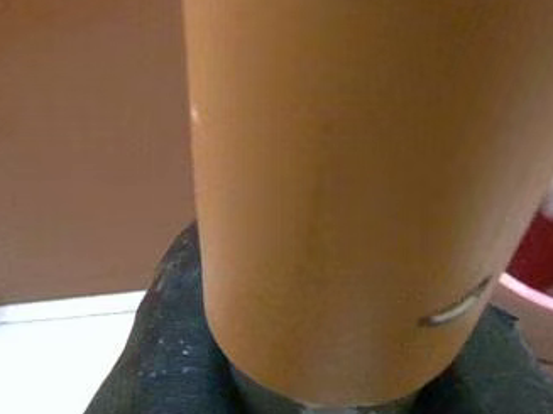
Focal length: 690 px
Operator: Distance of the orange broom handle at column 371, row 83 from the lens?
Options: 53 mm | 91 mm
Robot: 53 mm
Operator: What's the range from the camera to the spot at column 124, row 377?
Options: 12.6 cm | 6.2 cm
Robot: 6.2 cm
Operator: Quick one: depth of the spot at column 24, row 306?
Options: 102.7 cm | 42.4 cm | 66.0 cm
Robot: 102.7 cm
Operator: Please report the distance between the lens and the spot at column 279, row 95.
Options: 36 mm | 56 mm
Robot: 56 mm
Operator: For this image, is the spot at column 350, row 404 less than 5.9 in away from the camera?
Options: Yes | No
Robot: Yes
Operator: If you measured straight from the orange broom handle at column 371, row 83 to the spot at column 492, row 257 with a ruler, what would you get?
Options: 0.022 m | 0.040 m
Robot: 0.022 m
